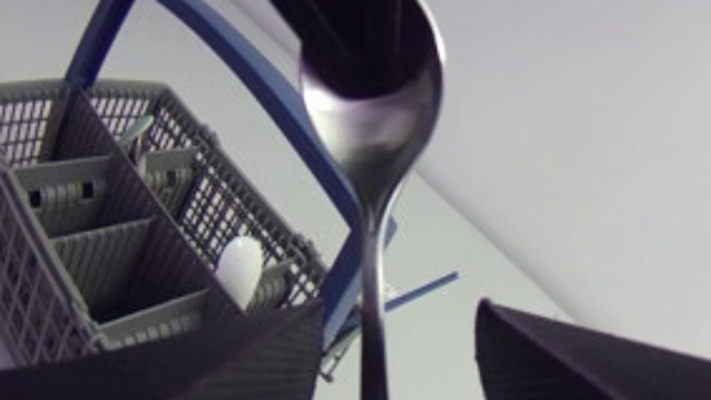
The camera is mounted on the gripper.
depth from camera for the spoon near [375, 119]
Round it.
Around 11 centimeters.

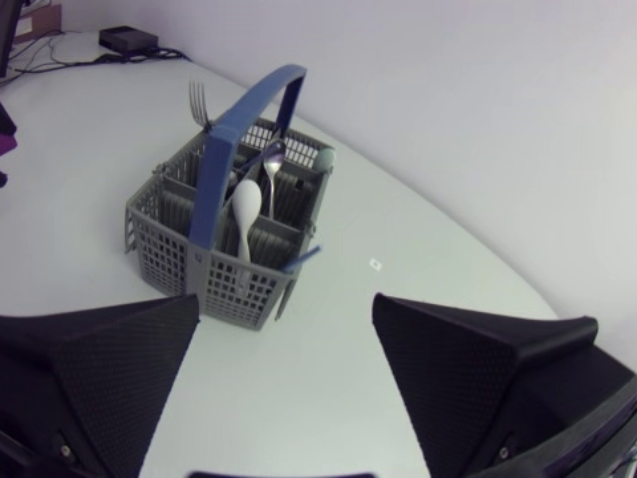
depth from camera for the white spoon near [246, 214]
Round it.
Around 25 centimeters.

